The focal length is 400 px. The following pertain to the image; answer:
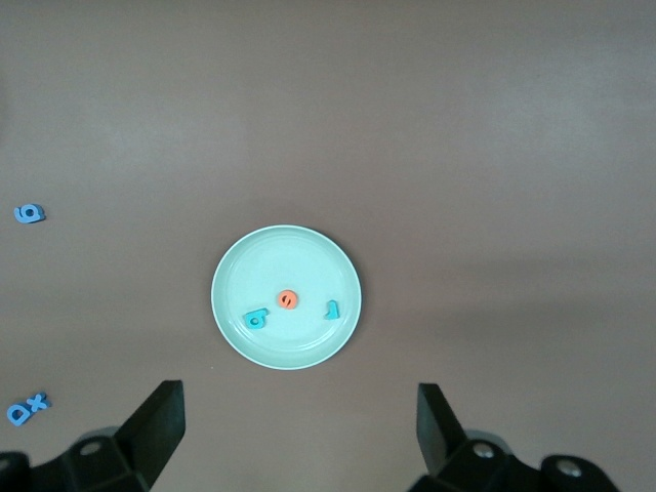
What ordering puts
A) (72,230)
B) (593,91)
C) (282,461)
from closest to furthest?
(593,91) < (72,230) < (282,461)

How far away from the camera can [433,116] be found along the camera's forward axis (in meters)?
0.507

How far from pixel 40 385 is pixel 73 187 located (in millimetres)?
301

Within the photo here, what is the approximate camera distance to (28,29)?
1.642 feet

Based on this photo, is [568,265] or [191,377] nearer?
[568,265]

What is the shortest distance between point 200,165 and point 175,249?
120 mm

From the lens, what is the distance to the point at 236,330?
0.544 metres

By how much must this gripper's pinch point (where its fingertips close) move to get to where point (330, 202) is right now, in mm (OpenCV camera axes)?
(11, -120, 364)

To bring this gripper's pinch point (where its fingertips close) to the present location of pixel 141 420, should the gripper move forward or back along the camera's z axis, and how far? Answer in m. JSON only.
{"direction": "back", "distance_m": 0.044}

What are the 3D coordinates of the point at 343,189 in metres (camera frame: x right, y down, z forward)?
(0.017, -0.077, 0.524)

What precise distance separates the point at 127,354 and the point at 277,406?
229 millimetres

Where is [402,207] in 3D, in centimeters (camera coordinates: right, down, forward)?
(9.5, -5.3, 52.6)

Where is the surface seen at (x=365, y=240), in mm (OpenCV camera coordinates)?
(47, -10, 534)

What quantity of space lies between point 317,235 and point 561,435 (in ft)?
1.507

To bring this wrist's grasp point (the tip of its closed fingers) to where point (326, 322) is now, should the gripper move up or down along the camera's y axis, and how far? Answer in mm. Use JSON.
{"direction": "down", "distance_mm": 43}

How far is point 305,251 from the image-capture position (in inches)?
20.97

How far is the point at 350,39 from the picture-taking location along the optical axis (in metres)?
0.494

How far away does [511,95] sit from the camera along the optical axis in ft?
1.643

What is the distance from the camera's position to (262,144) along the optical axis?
51.7cm

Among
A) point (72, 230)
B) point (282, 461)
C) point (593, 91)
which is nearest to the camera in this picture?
point (593, 91)

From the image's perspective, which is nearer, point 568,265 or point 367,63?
point 367,63

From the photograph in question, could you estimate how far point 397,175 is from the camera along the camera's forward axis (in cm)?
52.0

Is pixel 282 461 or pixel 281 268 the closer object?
pixel 281 268

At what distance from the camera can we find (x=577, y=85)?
498 millimetres

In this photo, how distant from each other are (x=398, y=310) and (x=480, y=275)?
0.396ft

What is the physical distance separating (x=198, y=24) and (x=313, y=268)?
1.126 feet

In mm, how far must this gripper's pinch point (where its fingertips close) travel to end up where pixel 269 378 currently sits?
433
